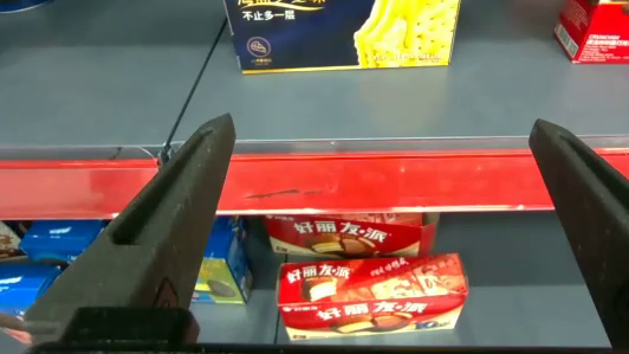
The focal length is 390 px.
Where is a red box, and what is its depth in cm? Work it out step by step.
Position in the image: (378, 295)
Endpoints: (278, 302), (467, 290)
Apparent size = √((467 − 278)² + (302 − 290)²) = 189 px
Actual size ≈ 24.1 cm
Distance from the camera = focal length × actual size / apparent size = 390 × 24.1 / 189 = 49.7 cm
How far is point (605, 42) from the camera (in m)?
0.284
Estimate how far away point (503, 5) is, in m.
0.383
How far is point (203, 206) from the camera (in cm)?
10.0
